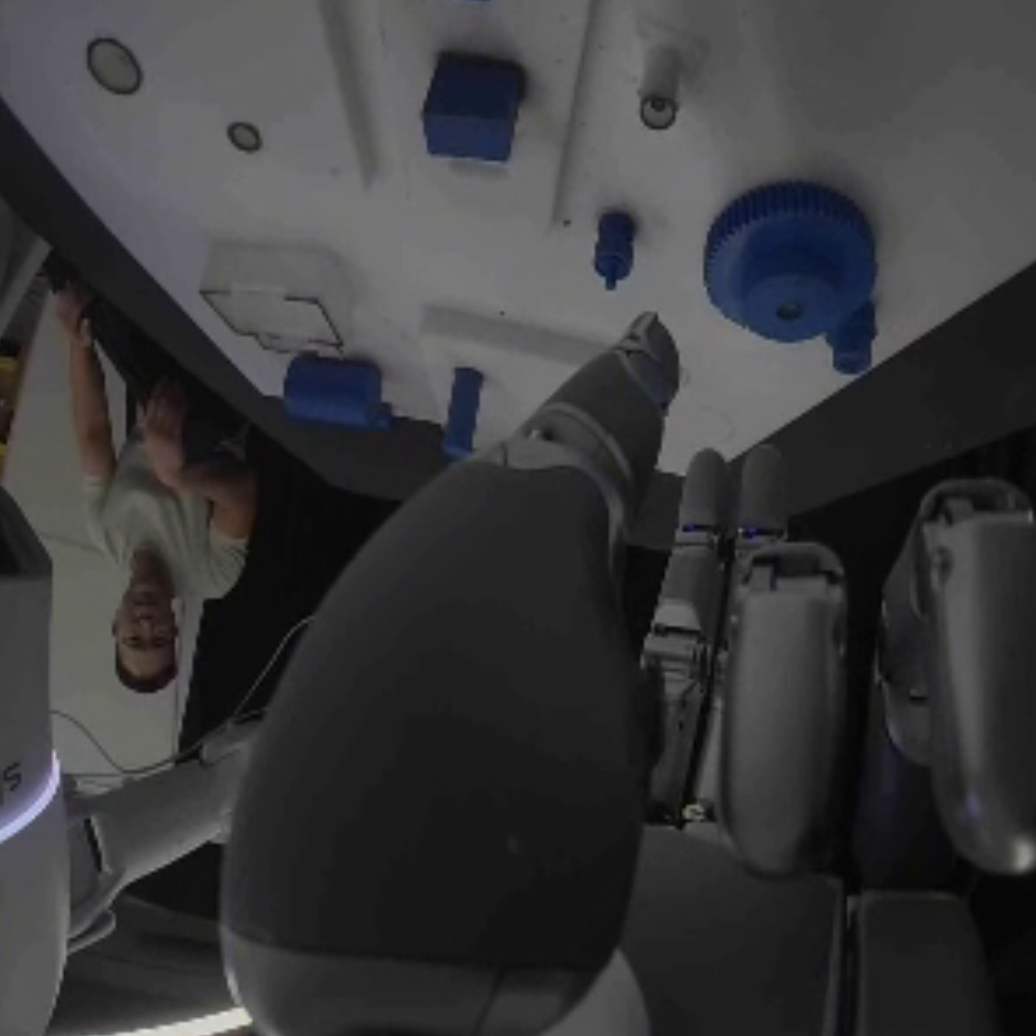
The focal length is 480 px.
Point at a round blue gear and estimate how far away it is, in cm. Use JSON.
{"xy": [792, 260], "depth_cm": 13.4}
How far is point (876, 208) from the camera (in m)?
0.124
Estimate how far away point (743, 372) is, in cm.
23.8
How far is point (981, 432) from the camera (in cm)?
23.3
